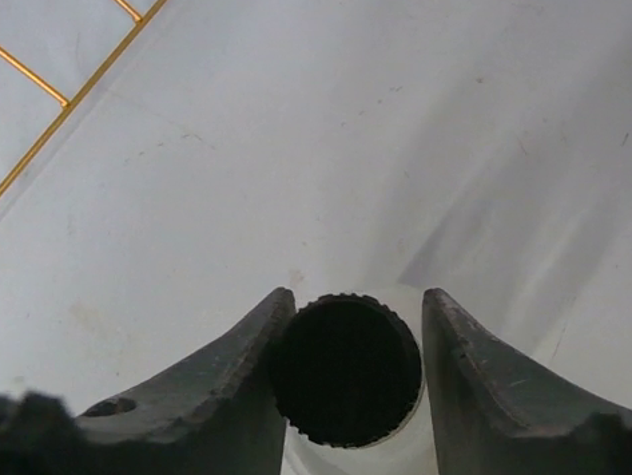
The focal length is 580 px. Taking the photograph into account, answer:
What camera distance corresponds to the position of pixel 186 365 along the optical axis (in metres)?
0.098

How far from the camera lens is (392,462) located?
330mm

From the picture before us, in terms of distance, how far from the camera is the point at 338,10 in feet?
1.418

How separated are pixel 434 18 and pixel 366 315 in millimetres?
352

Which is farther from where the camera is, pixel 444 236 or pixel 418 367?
pixel 444 236

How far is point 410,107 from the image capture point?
0.396 meters

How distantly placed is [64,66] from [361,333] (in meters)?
0.428

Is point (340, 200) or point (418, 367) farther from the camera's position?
point (340, 200)

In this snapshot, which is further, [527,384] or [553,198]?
[553,198]

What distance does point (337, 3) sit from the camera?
1.424 ft

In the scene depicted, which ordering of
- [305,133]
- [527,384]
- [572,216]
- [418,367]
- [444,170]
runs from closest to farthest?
[527,384] → [418,367] → [572,216] → [444,170] → [305,133]

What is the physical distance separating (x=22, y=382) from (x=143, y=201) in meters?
0.141

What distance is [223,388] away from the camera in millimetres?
85

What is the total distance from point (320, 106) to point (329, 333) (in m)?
0.310

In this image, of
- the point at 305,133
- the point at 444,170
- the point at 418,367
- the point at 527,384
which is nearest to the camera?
the point at 527,384

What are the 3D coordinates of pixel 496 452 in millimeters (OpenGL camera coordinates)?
(20, -24, -63)

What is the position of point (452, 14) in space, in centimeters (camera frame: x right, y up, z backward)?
(10.0, 16.4, -41.3)

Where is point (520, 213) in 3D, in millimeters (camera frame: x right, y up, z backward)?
(131, 15, -360)

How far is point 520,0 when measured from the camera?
0.406m

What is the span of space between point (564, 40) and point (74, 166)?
36.4cm

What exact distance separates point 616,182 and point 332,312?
0.996ft

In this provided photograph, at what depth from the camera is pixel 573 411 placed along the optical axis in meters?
0.070

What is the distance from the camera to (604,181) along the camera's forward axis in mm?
355
